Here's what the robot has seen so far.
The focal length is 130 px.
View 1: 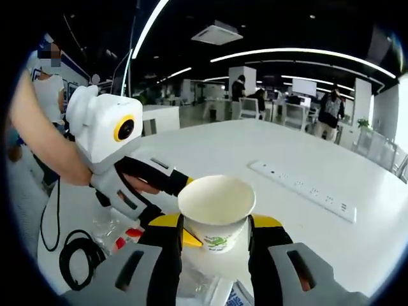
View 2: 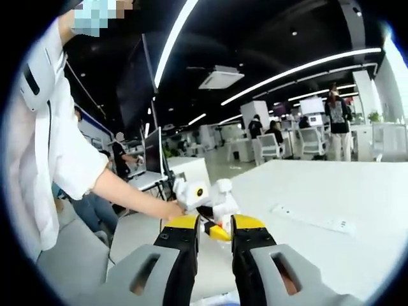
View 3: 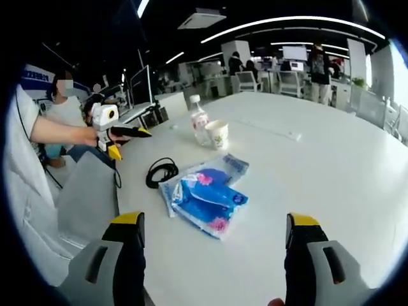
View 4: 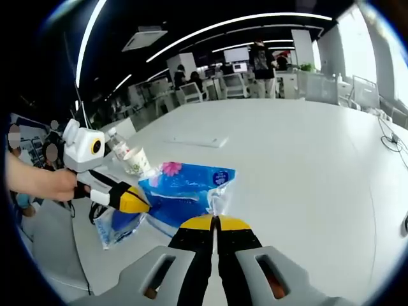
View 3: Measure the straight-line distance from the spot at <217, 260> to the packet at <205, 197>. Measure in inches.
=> Approximately 4.8 inches.
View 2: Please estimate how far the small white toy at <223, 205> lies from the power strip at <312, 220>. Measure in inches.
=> Best guess: 10.8 inches.
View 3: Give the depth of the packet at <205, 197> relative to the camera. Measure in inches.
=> It's roughly 9.9 inches from the lens.
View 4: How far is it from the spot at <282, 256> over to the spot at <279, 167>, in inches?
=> I'd say 10.8 inches.
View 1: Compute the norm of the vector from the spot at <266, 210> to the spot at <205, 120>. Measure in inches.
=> It's about 175.5 inches.
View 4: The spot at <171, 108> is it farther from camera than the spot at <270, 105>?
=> Yes
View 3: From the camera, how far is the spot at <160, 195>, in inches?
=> 12.8 inches.
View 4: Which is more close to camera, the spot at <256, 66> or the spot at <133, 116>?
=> The spot at <256, 66> sits closer.
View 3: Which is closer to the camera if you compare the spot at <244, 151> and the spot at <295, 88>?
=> The closer one is the spot at <244, 151>.
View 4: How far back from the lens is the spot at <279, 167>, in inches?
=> Close to 11.4 inches.
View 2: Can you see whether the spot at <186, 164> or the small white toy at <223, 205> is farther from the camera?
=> The farther one is the spot at <186, 164>.
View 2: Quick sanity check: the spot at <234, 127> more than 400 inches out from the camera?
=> No
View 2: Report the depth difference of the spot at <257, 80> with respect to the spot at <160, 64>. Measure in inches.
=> Looks like 82.8 inches.
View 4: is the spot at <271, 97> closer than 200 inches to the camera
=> Yes
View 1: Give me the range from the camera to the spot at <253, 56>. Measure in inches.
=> 156.4 inches from the camera.
